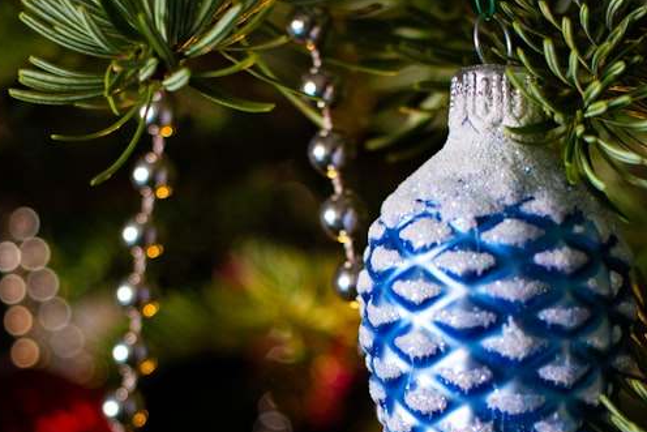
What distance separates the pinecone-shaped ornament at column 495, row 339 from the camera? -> 0.260 m
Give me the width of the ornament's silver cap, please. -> 0.015 m
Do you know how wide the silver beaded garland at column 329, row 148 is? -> 0.008 m
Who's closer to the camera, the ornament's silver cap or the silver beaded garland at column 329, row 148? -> The ornament's silver cap
